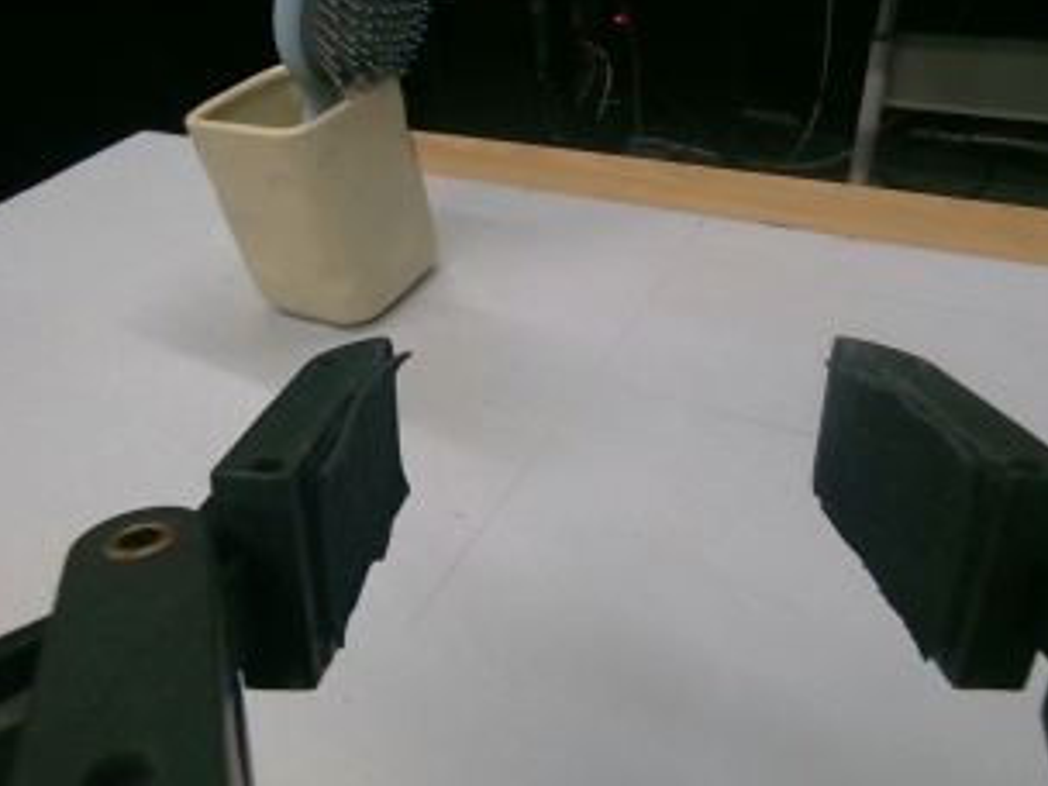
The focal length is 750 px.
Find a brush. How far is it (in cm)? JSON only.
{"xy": [349, 1], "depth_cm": 30.6}
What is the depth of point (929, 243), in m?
0.415
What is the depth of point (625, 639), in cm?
23.5
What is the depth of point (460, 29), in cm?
171.9
